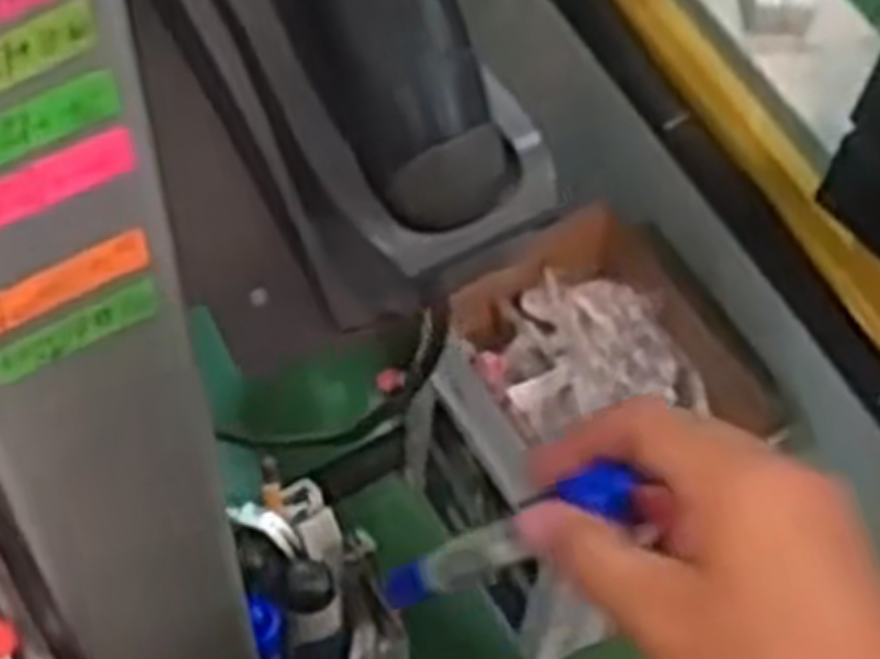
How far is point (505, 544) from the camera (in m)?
0.54
